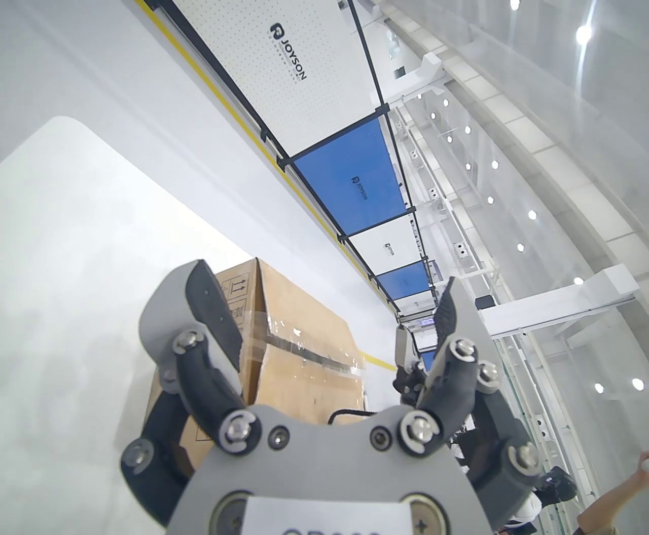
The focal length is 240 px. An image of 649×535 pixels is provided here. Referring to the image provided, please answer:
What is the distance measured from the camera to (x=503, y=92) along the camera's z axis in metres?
4.698

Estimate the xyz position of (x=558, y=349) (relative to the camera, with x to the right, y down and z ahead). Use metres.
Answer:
(5.581, 1.996, 5.570)

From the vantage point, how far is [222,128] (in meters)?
1.725

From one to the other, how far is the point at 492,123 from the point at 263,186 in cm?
583.7

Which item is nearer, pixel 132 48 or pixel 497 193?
pixel 132 48

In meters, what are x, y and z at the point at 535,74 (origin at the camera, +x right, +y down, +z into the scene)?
(3.696, -3.488, 3.932)

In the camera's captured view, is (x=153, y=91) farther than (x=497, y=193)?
No

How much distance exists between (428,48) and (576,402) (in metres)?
8.850

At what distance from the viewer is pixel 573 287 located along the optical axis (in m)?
5.040

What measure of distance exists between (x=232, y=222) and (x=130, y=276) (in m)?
1.292

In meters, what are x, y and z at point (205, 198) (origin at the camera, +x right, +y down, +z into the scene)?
(-0.717, -0.402, 1.369)

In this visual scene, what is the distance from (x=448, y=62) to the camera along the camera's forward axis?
5243 millimetres

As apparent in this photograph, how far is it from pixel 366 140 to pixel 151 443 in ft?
8.792

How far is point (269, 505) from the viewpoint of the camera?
0.045 meters

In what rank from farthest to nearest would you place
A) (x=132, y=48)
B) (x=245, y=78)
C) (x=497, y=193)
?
(x=497, y=193)
(x=245, y=78)
(x=132, y=48)

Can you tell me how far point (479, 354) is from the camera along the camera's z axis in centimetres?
8.3

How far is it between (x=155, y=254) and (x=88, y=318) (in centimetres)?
12.8

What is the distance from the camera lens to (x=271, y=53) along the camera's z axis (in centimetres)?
169.5

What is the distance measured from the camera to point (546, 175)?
4397 millimetres

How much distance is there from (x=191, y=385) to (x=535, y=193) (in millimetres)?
6853

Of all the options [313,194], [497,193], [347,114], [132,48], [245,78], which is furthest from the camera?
[497,193]

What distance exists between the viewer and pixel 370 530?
42 mm
